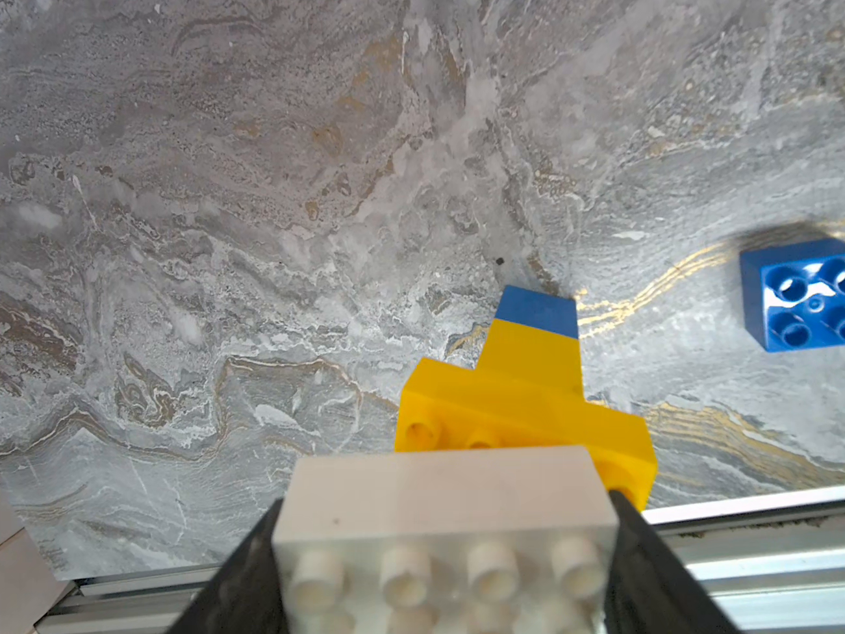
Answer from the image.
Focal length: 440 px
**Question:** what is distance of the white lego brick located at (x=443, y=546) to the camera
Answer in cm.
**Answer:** 7.2 centimeters

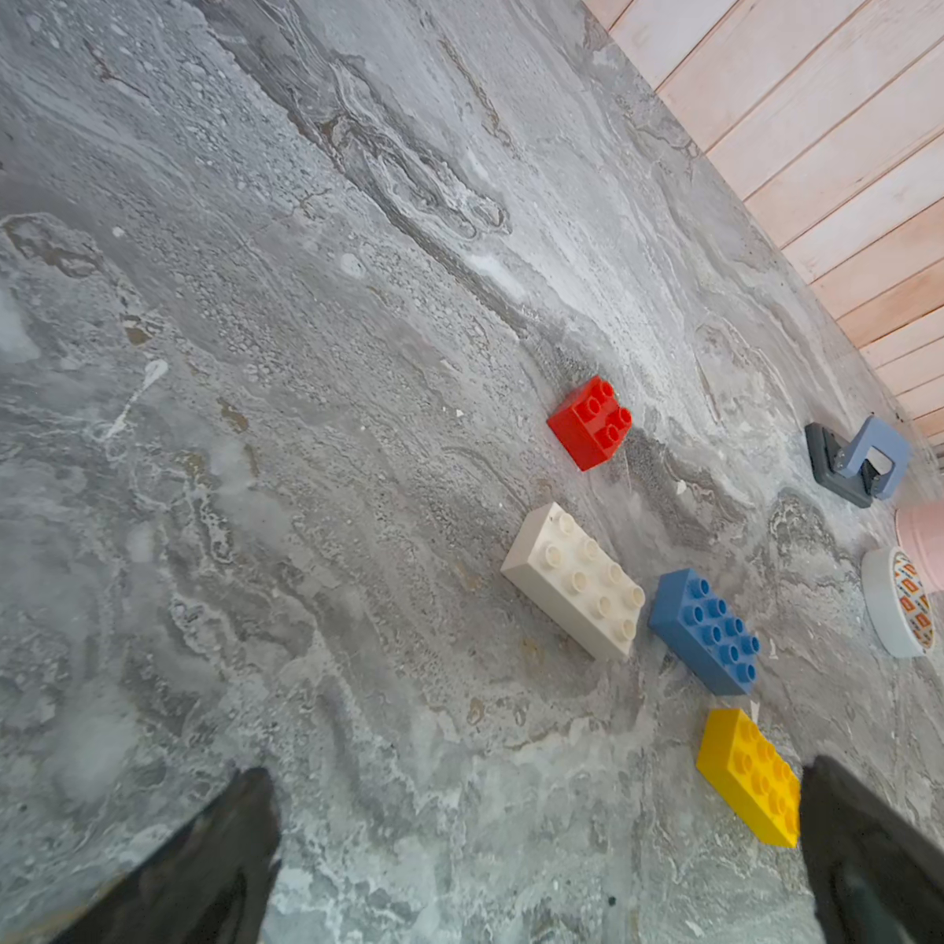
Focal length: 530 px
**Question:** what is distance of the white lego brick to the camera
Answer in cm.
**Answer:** 21.7 centimeters

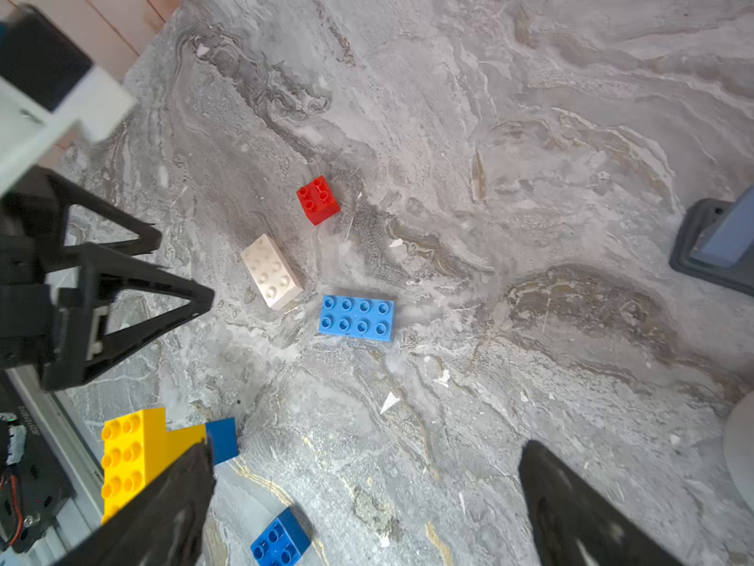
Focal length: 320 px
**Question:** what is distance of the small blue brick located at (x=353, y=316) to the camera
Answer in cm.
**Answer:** 27.7 centimeters

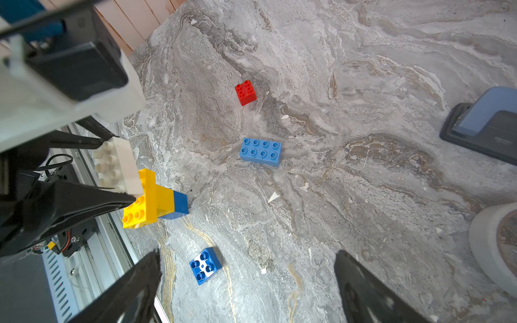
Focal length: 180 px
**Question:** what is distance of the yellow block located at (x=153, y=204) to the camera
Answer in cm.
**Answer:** 22.8 centimeters

